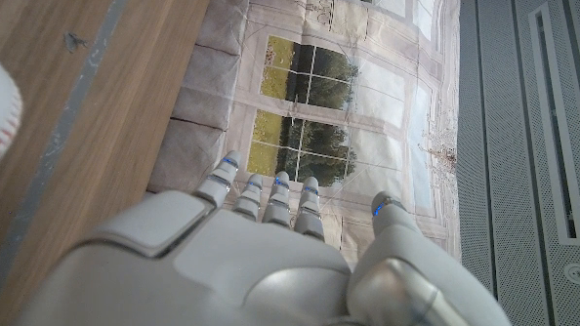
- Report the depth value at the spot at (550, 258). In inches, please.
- 37.6 inches.
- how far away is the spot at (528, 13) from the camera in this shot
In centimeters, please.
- 130.6 centimeters.
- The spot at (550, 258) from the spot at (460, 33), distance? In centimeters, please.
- 154.4 centimeters.
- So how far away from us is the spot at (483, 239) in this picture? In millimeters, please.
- 1198 millimeters.
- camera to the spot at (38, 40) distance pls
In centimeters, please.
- 16.7 centimeters.
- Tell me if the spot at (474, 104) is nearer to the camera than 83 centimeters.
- No.
